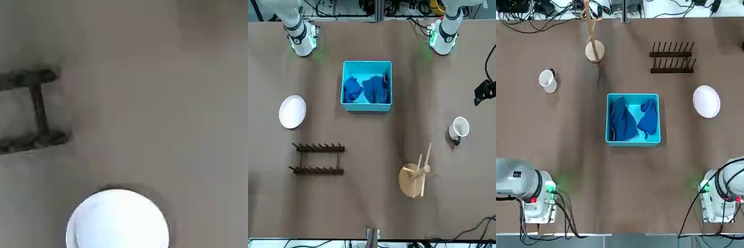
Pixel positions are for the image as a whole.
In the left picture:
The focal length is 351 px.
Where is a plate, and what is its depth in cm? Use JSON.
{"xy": [117, 235], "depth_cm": 64.5}
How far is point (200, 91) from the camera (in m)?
0.606
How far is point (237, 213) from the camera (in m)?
0.646
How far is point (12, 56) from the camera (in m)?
0.585
